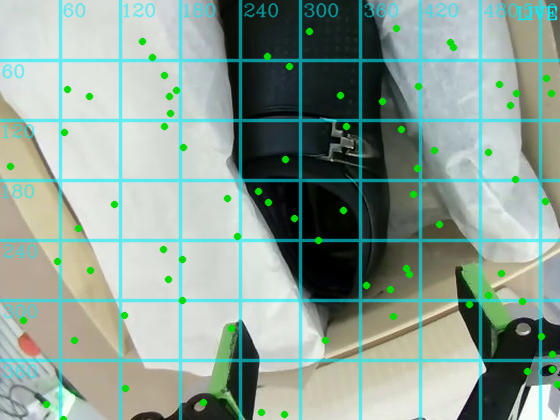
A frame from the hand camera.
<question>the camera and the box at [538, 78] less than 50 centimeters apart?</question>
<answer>yes</answer>
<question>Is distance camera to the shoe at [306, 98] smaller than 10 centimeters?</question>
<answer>no</answer>
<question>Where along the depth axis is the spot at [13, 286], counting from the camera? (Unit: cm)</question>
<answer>38.0</answer>
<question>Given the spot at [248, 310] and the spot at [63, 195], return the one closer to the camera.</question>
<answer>spot at [248, 310]</answer>
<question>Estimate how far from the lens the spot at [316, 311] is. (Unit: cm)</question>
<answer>25.9</answer>
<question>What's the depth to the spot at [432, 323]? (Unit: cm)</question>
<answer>24.7</answer>
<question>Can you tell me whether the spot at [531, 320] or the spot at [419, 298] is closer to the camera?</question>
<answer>spot at [531, 320]</answer>
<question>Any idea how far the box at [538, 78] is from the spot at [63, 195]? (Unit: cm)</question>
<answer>39.3</answer>
